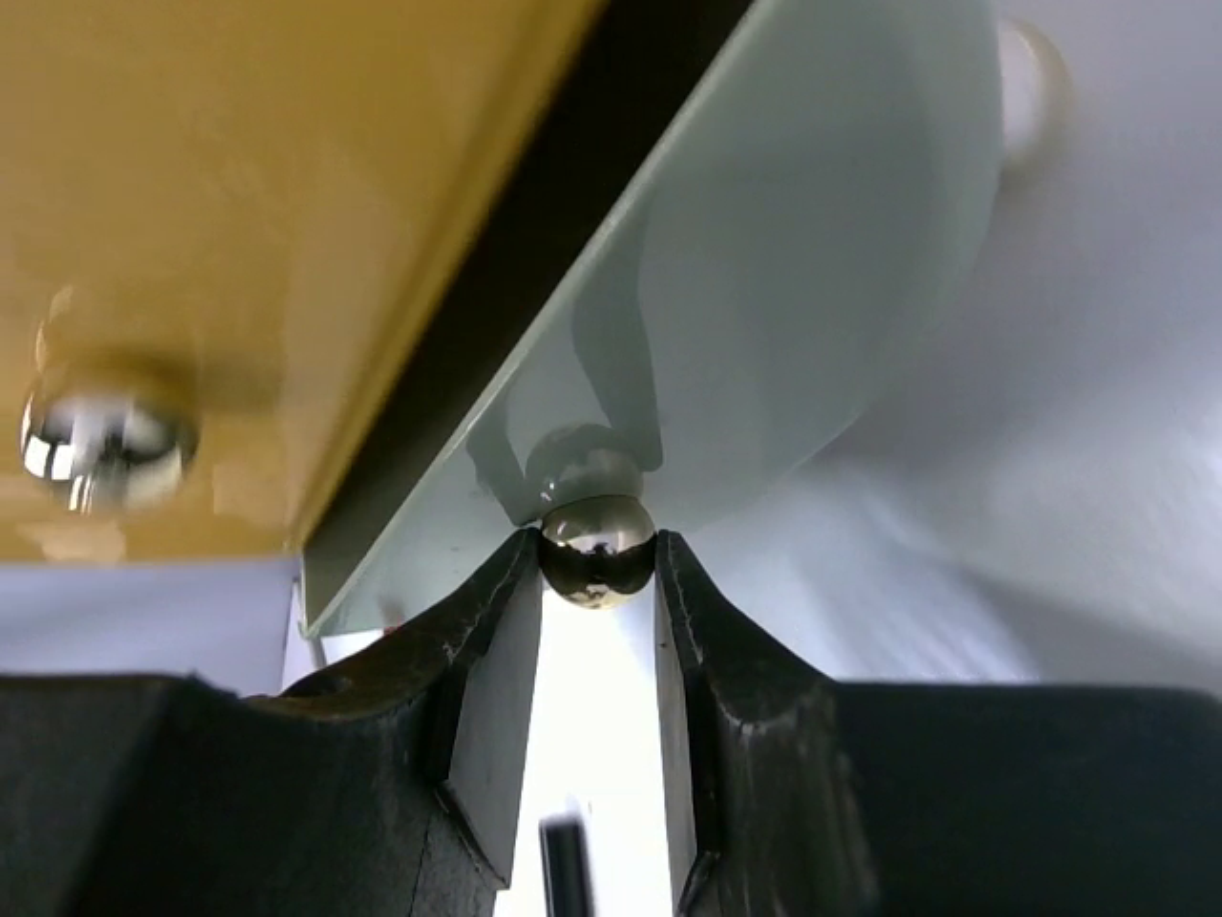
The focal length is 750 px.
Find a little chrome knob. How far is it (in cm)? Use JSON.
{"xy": [596, 553], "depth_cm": 13.5}
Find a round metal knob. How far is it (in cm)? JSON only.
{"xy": [107, 449], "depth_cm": 10.4}
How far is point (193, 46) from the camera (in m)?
0.067
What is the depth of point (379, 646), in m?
0.090
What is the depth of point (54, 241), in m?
0.085
